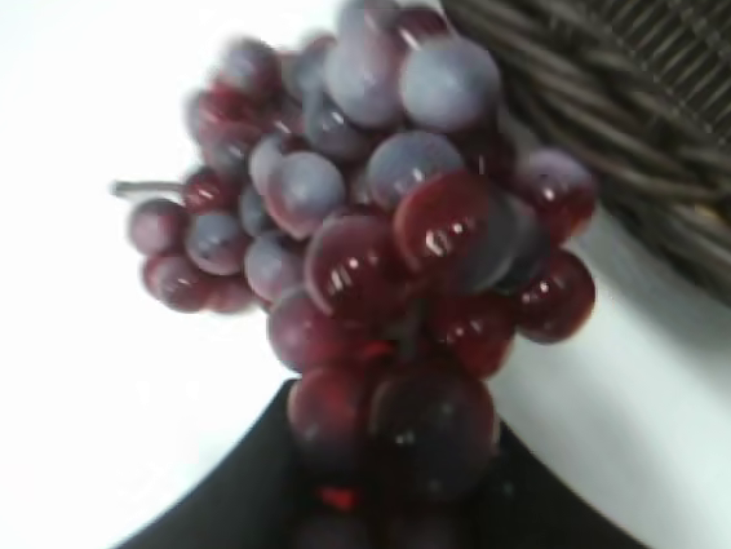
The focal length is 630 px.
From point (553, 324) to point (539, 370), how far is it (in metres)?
0.092

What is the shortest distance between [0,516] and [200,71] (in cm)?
16.0

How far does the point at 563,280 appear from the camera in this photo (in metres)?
0.116

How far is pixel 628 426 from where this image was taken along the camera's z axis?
20.2 cm

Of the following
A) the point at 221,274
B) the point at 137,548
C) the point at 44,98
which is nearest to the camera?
the point at 137,548

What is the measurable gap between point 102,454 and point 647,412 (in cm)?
17.5

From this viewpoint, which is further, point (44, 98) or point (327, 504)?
point (44, 98)

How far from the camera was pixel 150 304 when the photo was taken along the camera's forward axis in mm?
211

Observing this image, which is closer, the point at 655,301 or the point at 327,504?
the point at 327,504

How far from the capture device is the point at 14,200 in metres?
0.214

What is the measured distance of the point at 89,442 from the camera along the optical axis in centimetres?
20.9

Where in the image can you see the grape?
[377,239]

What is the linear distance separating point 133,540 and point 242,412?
139mm

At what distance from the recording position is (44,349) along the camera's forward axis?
0.211 meters

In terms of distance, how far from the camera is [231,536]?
0.231 feet

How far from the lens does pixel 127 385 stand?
0.209m

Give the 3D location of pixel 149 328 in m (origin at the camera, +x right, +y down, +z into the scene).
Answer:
(-0.071, 0.018, 0.210)

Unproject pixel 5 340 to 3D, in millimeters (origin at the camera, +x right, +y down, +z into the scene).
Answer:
(-118, 22, 212)
